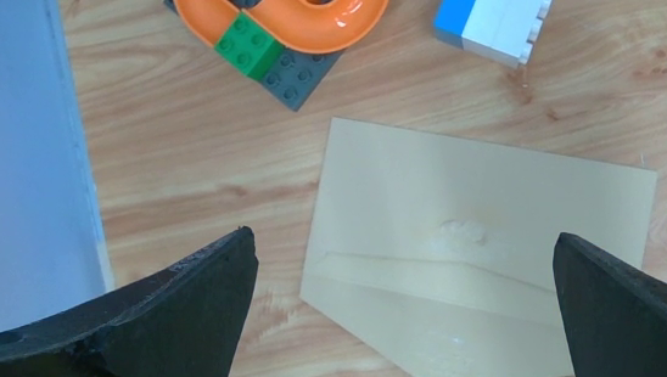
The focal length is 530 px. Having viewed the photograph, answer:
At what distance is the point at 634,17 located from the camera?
313mm

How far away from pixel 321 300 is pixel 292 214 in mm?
64

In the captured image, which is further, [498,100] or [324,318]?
[324,318]

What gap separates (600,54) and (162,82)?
31.1 centimetres

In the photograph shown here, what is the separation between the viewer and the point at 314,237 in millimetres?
374

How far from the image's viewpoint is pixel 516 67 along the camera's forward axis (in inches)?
13.14

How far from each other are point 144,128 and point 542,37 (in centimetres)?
29.4

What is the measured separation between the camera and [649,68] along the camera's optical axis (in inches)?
12.23

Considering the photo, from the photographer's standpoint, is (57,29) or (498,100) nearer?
(498,100)

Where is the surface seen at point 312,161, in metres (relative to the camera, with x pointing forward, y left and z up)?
(0.376, 0.014, 0.019)

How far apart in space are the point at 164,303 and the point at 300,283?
284 mm

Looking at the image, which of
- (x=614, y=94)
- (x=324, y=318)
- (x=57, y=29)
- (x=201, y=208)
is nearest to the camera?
(x=614, y=94)

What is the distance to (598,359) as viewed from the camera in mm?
109

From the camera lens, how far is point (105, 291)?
432 millimetres

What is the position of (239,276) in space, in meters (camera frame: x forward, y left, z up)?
(0.140, 0.024, -0.023)

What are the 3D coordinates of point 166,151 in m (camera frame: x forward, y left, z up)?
(0.409, 0.121, 0.028)

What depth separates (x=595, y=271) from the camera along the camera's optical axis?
0.365 feet

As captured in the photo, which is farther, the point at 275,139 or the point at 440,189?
the point at 275,139

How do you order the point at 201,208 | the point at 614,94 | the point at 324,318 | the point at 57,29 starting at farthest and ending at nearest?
the point at 57,29 → the point at 201,208 → the point at 324,318 → the point at 614,94

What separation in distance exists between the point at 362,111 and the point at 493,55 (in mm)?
97

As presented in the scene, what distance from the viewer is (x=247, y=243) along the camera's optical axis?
0.489 ft

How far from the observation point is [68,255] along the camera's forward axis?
1.405 ft

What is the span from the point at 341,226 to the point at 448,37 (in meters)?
0.146
